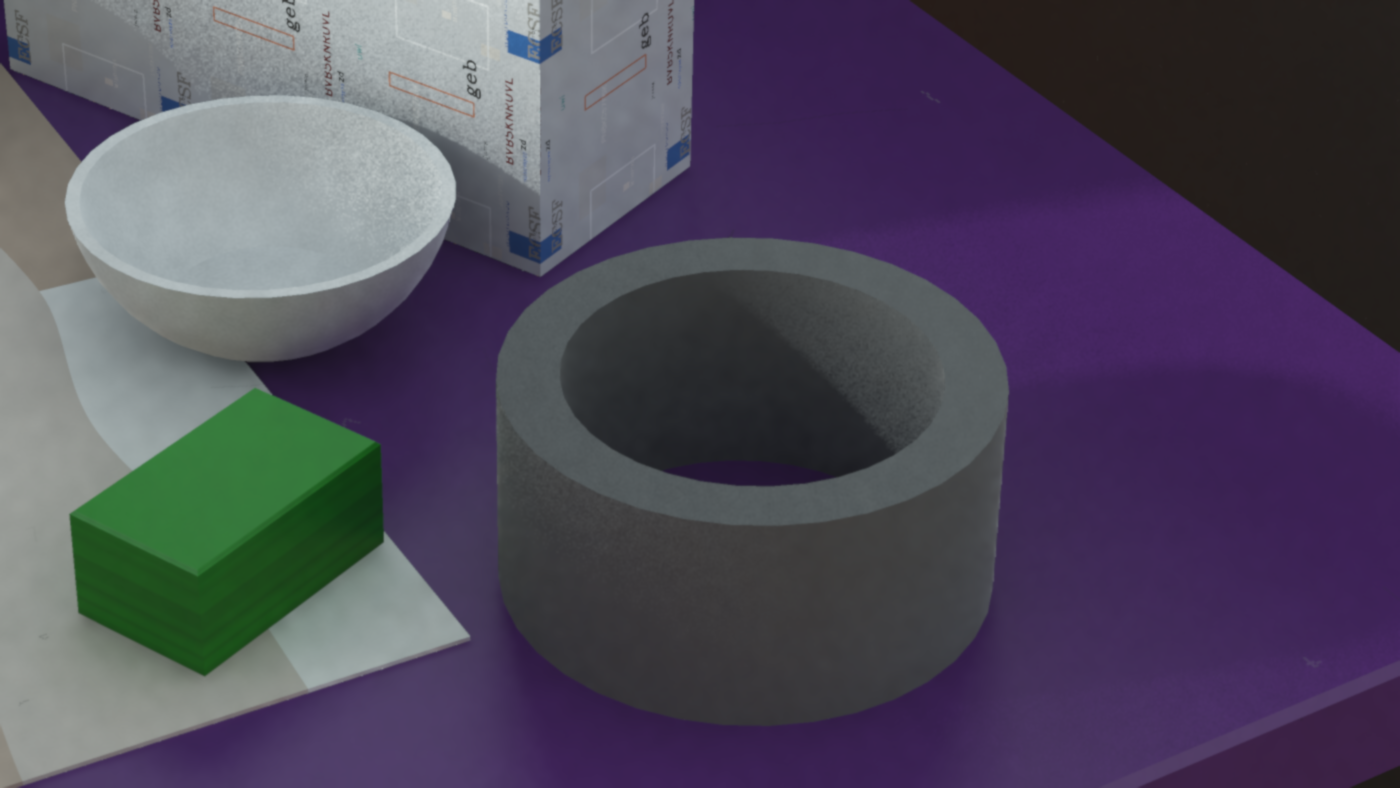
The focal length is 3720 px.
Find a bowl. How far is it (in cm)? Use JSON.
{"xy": [261, 222], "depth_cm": 85.0}
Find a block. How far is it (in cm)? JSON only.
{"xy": [227, 530], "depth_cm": 72.1}
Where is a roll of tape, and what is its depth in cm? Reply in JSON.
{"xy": [749, 560], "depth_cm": 69.6}
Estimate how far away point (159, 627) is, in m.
0.73
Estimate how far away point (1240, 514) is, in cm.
77.9
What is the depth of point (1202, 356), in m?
0.83
